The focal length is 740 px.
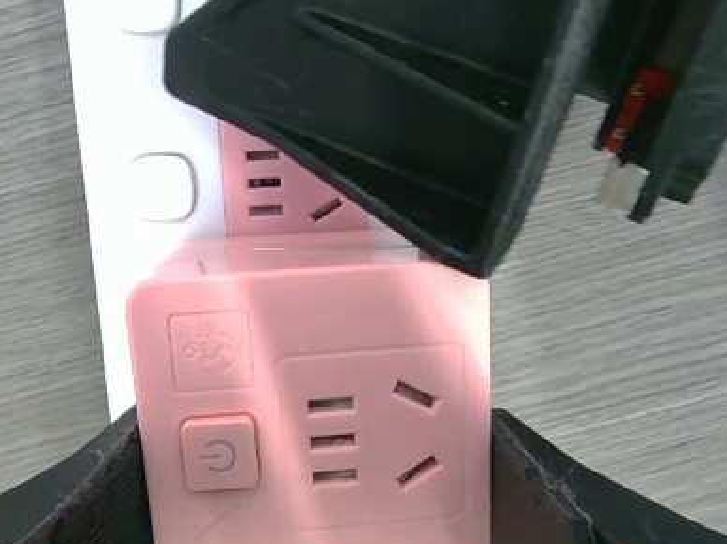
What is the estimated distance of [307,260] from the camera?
125mm

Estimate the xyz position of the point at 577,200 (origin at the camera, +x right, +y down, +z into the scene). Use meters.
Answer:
(0.068, -0.023, 0.241)

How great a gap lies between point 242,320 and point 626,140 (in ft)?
0.230

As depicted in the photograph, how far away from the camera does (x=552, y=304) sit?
247 mm

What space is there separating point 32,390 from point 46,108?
0.279ft

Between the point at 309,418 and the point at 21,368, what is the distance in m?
0.142

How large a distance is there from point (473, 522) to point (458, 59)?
7.6 cm

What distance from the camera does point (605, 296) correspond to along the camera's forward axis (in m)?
0.249

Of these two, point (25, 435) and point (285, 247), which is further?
point (25, 435)

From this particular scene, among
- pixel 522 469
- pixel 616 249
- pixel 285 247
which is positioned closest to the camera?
pixel 522 469

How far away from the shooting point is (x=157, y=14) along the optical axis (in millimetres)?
164

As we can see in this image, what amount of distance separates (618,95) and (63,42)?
0.512 feet

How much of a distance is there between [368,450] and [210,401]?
0.089 ft

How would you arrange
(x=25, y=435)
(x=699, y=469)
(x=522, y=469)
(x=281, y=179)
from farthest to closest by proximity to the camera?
(x=699, y=469), (x=25, y=435), (x=281, y=179), (x=522, y=469)

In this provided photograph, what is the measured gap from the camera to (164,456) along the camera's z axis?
0.388 ft

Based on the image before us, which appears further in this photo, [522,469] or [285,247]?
[285,247]

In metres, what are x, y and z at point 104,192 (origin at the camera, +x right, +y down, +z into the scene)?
(-0.059, -0.018, 0.170)

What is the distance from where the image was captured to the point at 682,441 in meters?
0.264

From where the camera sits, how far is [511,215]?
0.368 ft

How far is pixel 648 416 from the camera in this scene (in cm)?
26.0

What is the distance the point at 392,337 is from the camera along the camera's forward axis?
4.66 inches

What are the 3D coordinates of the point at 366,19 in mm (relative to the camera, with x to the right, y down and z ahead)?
(0, -40, 122)
